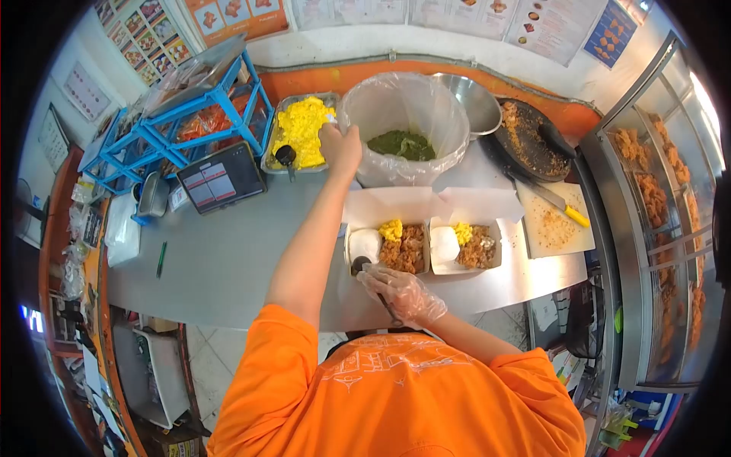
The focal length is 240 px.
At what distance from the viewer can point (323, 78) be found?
63.5cm

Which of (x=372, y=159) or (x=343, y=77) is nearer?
(x=372, y=159)

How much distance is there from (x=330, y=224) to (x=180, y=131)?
594 millimetres

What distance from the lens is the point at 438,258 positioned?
52.7 cm

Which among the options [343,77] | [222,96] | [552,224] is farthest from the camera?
[343,77]

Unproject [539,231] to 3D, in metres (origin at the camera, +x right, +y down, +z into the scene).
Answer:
(0.480, 0.005, 0.559)

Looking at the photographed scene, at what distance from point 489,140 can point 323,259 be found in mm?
651

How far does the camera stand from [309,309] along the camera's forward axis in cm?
30.5

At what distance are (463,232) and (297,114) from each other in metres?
0.56

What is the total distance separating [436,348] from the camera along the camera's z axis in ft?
1.02

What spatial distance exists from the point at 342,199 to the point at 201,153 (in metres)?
0.64

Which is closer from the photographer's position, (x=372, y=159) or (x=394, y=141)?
(x=372, y=159)

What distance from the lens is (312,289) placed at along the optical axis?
31.3 cm

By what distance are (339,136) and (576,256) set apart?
773mm

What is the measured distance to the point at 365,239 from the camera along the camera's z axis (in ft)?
1.72

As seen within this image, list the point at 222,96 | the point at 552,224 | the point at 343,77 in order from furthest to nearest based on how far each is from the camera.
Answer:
the point at 343,77 → the point at 552,224 → the point at 222,96

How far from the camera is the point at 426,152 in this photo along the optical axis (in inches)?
23.59

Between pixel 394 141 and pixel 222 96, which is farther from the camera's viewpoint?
pixel 394 141

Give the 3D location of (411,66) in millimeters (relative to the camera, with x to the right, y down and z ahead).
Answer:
(119, -520, 607)

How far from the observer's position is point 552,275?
1.918 ft

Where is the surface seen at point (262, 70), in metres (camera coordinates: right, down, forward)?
(-0.336, -0.480, 0.530)

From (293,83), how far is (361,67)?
229 mm

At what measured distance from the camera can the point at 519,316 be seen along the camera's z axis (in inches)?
49.16
